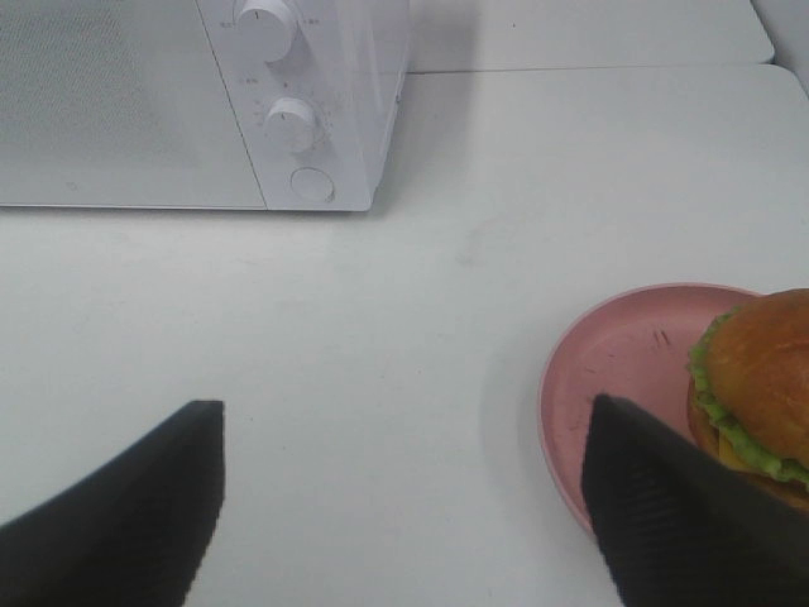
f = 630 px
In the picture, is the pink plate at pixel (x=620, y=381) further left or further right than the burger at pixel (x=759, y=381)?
left
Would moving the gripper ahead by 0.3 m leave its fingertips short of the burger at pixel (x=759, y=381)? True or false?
False.
